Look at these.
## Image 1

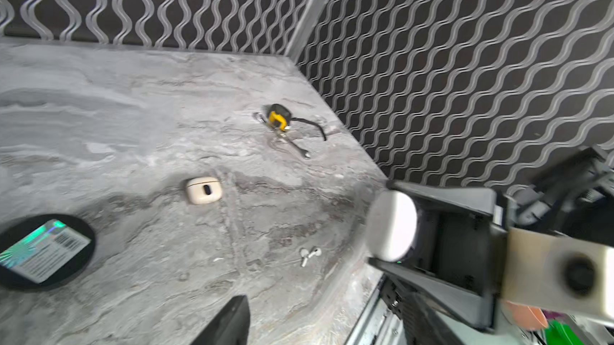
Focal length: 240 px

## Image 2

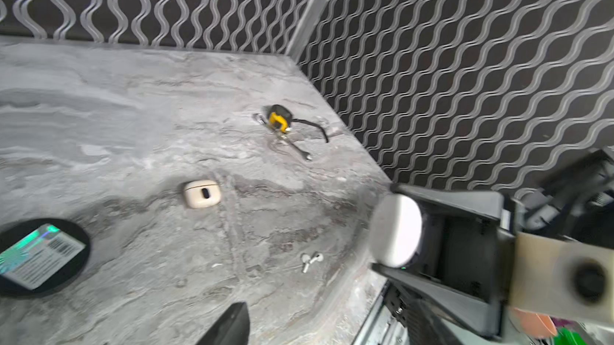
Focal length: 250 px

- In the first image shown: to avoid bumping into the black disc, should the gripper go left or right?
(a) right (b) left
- (a) right
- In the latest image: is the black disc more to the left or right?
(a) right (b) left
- (b) left
